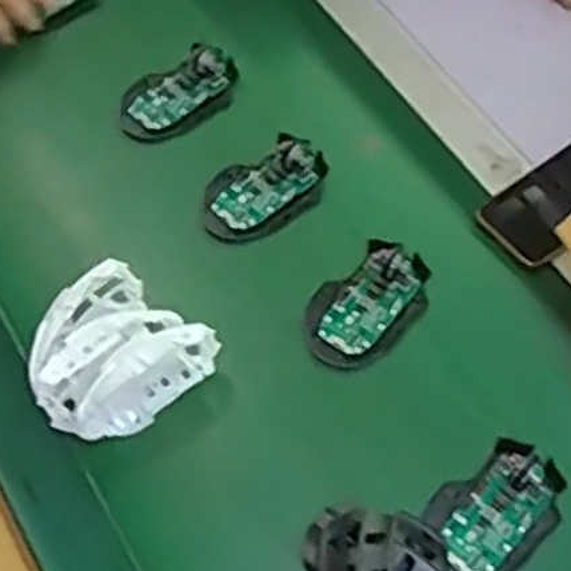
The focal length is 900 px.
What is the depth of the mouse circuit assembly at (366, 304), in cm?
71.5
